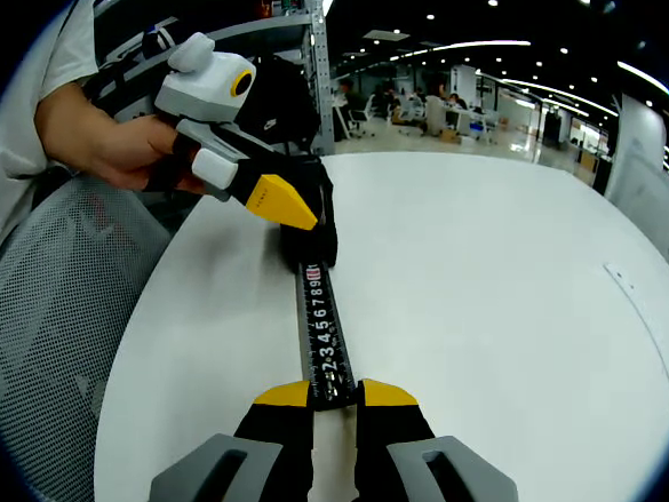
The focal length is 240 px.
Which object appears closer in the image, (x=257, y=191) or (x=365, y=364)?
(x=365, y=364)

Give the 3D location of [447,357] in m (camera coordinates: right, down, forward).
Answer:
(0.073, 0.069, 0.134)

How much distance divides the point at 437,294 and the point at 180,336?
0.684ft

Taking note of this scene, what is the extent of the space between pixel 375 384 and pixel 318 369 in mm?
34

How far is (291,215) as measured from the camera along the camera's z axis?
0.167 meters

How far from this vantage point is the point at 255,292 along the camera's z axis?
19.6cm

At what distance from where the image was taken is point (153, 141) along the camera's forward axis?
13.2 centimetres

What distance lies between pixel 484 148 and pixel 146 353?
4.549 m

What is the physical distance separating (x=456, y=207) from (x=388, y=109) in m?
5.334

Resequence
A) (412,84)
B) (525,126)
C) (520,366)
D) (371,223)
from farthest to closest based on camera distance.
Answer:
(412,84), (525,126), (371,223), (520,366)

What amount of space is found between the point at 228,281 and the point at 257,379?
0.344 ft

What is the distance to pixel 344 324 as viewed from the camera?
0.163 m

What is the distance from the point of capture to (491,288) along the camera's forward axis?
0.578ft

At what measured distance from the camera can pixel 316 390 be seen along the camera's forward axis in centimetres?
10.4

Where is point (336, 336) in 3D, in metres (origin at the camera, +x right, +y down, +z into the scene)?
(0.001, 0.052, 0.140)

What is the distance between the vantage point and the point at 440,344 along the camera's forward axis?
14.3 centimetres

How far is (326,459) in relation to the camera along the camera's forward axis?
9.0 cm

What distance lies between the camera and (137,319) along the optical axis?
0.168m

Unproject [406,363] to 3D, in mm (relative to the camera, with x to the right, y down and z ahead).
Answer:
(45, 70, 135)

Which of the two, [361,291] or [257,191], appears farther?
[361,291]

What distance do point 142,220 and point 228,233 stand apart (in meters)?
0.136

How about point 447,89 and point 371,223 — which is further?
point 447,89

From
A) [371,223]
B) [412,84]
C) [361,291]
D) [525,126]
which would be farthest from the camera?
[412,84]
